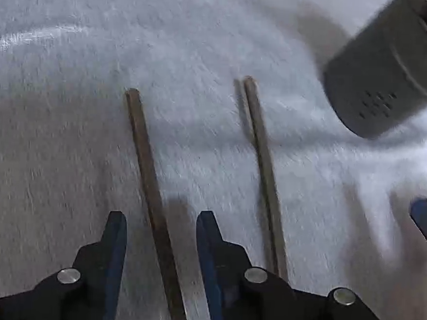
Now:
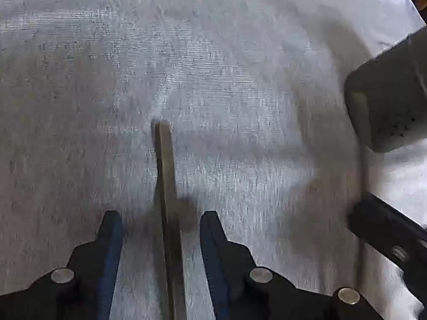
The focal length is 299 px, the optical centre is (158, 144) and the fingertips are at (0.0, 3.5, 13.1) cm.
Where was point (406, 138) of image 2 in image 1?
[392, 117]
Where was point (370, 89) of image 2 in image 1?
[349, 73]
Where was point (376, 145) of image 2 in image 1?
[361, 129]
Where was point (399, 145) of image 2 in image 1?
[386, 127]
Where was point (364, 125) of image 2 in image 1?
[345, 110]
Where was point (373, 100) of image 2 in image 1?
[351, 82]
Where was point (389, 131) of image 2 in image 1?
[371, 111]
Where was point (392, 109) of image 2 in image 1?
[371, 88]
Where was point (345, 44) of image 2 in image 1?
[322, 34]
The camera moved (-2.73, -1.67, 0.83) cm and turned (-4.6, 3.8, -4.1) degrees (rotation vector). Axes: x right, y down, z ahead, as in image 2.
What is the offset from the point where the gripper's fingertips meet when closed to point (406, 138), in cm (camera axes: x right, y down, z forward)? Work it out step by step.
Same point in image 1: (392, 117)
Lens distortion: too large to triangulate
Depth: about 16.4 cm
Right of the camera: about 18.4 cm
Down from the camera: about -0.4 cm
From the fingertips = (right, down, depth) - fingertips = (18.4, -0.4, 16.4) - (0.0, 3.5, 13.1) = (18.4, -3.9, 3.3) cm
If I closed now, would that point be between the fingertips? no
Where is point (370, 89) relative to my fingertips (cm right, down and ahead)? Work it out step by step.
Same point in image 1: (349, 73)
Lens distortion: too large to triangulate
Depth: about 17.2 cm
Right of the camera: about 15.2 cm
Down from the camera: about -3.9 cm
From the fingertips = (right, down, depth) - fingertips = (15.2, -3.9, 17.2) - (0.0, 3.5, 13.1) = (15.2, -7.4, 4.1) cm
If I closed now, would that point be between the fingertips? no
